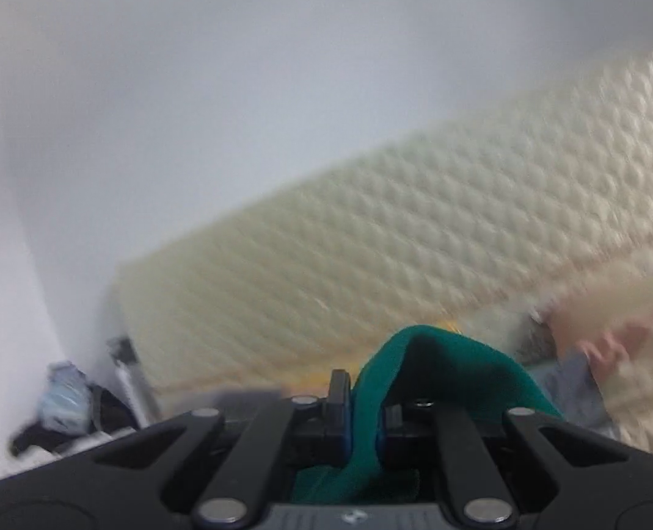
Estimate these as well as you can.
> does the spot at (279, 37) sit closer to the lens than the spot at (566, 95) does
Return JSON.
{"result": false}
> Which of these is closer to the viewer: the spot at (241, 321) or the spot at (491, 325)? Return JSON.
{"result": "spot at (491, 325)"}
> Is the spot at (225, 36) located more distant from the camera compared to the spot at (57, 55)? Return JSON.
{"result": false}
